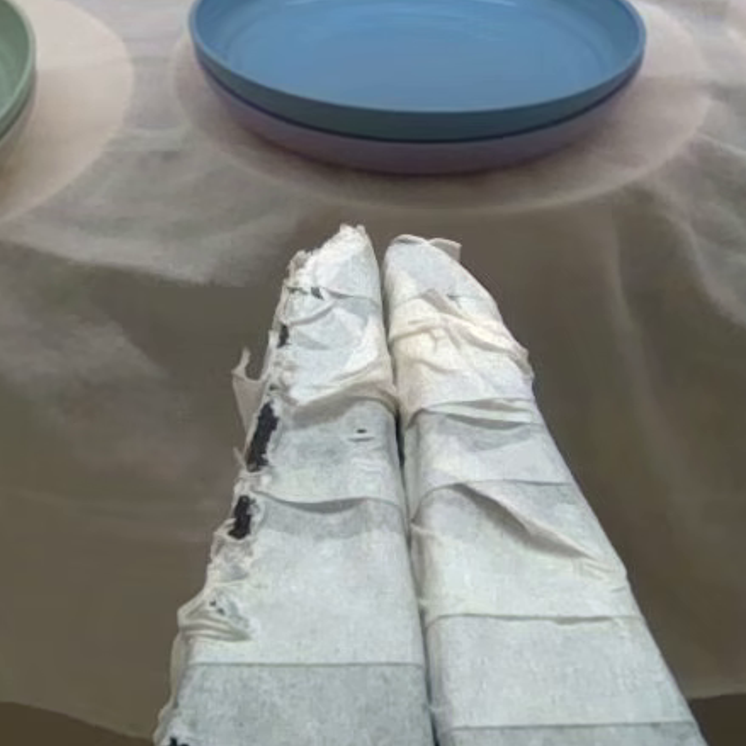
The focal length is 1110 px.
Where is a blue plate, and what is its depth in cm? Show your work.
Location: (410, 41)
Opposite edges: (194, 42), (643, 42)
Apparent size = 643 - 194 = 449 px
True size ≈ 19.3 cm
Distance = focal length · true size / apparent size = 1110 · 19.3 / 449 = 47.7 cm
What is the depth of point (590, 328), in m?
0.431
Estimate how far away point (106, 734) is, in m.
0.644
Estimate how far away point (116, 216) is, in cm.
43.3
